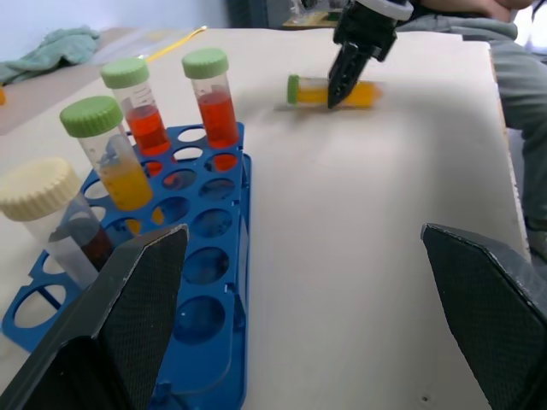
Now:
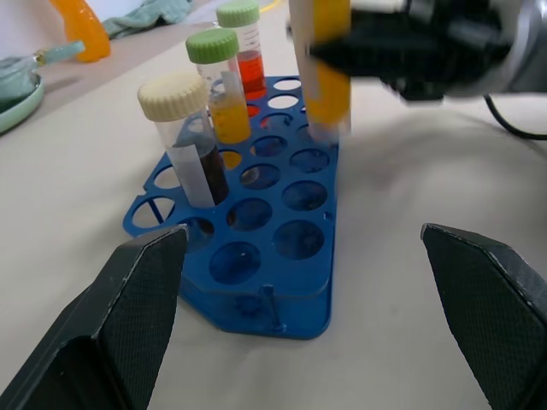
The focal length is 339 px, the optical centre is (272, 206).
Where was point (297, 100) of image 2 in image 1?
[201, 152]
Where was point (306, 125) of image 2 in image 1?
[211, 180]
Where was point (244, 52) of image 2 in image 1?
[139, 108]
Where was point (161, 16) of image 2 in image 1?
[63, 57]
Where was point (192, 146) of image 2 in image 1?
[69, 238]
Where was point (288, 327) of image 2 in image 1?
[201, 408]
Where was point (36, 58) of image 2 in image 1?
out of view
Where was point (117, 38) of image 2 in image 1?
[14, 83]
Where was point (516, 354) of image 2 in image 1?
on the gripper
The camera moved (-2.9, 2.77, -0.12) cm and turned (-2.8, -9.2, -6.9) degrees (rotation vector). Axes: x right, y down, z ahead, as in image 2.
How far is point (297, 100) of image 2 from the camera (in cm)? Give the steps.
In image 1: (201, 152)
Lens distortion: small
Corrected for the turn = (201, 152) rotated by (2.8, 9.2, 6.9) degrees = (264, 131)
Parallax in x = 264 − 297 = -33 px
Pixels from centre = 264 − 272 = -8 px
Depth = (focal length × move right − pixels from centre × move ahead) ÷ parallax = (339 × (-2.9) − (-8) × (-0.12)) ÷ (-33) = (-983.1 − 0.96) ÷ (-33) = -984.06 ÷ (-33) = 29.8 cm
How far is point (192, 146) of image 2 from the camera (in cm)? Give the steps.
In image 1: (69, 238)
Lens distortion: small
Corrected for the turn = (69, 238) rotated by (2.8, 9.2, 6.9) degrees = (136, 200)
Parallax in x = 136 − 192 = -56 px
Pixels from centre = 136 − 272 = -136 px
Depth = (focal length × move right − pixels from centre × move ahead) ÷ parallax = (339 × (-2.9) − (-136) × (-0.12)) ÷ (-56) = (-983.1 − 16.32) ÷ (-56) = -999.42 ÷ (-56) = 17.8 cm
